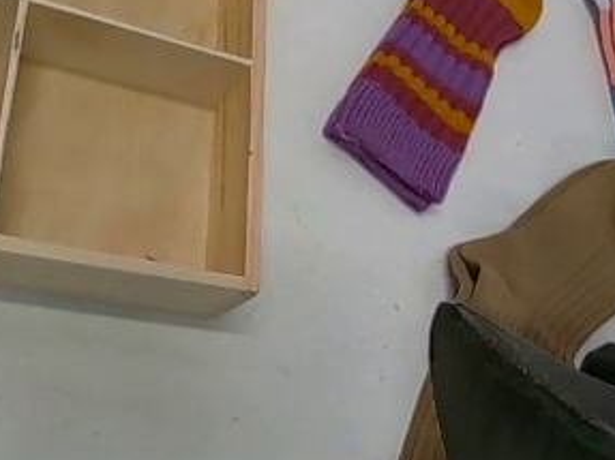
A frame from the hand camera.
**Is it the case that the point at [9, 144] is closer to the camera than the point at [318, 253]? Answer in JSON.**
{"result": true}

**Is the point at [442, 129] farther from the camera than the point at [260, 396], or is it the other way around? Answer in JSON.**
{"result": "point at [442, 129]"}

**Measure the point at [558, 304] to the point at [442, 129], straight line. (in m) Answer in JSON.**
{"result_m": 0.120}

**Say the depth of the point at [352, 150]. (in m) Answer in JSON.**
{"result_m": 0.459}

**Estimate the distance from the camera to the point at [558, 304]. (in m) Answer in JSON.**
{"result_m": 0.492}

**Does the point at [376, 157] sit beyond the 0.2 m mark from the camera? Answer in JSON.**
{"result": true}

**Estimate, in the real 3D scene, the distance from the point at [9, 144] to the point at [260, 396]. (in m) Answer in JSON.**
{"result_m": 0.163}

